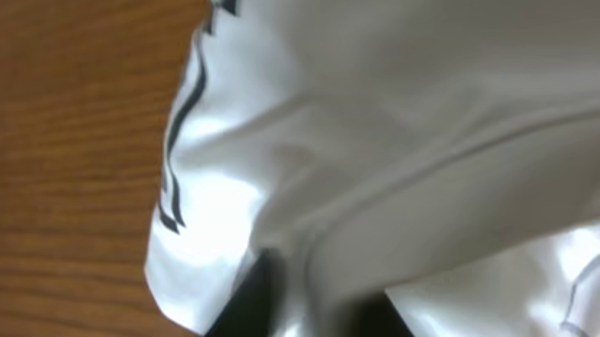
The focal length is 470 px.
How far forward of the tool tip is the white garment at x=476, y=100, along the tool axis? Around 6 centimetres to go.
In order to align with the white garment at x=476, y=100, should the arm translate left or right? Right, as far as I can tell.
